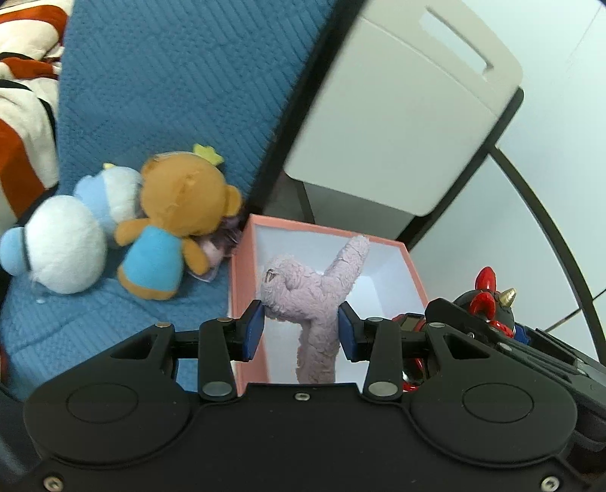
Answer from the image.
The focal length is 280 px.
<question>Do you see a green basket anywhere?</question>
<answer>No.</answer>
<question>Which is nearer to us in this shot, the point at [124, 223] or the lilac plush near [306, 299]? Not visible? Then just say "absent".</question>
<answer>The lilac plush near [306, 299].</answer>
